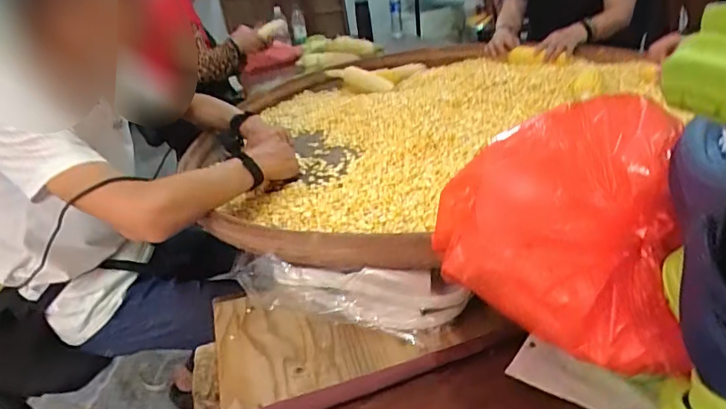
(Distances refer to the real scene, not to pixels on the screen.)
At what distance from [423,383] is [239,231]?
337mm

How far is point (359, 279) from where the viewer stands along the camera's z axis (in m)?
0.60

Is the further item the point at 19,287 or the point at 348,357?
the point at 19,287

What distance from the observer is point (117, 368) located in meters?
1.65

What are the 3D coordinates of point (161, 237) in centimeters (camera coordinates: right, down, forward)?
(-28.5, 4.7, 67.4)

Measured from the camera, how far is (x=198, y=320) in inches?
37.69

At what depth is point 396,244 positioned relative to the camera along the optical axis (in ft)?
1.83

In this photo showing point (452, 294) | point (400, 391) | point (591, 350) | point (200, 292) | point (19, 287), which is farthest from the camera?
point (200, 292)

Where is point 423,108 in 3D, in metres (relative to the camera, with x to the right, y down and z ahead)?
(0.143, -0.225, 1.118)

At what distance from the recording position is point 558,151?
1.469 ft

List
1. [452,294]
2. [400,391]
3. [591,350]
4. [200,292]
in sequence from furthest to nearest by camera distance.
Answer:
[200,292] → [452,294] → [400,391] → [591,350]

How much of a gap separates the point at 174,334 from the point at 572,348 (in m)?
0.77

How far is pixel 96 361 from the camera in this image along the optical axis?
97.9 cm

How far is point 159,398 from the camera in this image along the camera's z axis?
4.832ft

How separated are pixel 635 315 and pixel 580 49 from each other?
48.38 inches

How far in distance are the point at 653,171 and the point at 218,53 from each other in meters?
1.88

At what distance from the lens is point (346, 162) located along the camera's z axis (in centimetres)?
102.8

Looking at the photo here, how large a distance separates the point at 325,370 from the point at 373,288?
11.4 cm

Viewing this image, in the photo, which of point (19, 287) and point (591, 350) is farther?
point (19, 287)

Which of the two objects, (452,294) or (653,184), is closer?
(653,184)

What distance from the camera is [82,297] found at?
0.91 m

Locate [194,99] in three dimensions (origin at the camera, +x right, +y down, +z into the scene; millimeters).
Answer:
(-490, -307, 1391)

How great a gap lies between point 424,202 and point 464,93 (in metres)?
0.49
